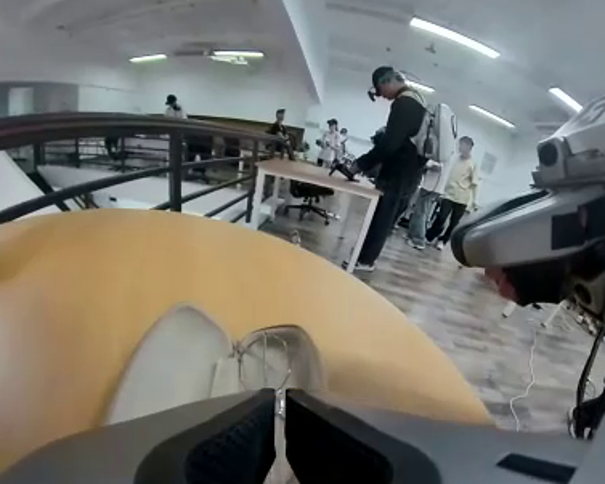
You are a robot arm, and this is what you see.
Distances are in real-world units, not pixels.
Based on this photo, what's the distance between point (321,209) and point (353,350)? 3.25 m
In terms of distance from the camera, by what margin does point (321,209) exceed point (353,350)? 3.19 m
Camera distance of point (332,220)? 3.46 m
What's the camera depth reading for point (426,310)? 1.85 m
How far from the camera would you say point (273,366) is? 0.19 m
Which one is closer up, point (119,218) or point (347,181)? point (119,218)
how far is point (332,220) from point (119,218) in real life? 3.15 m
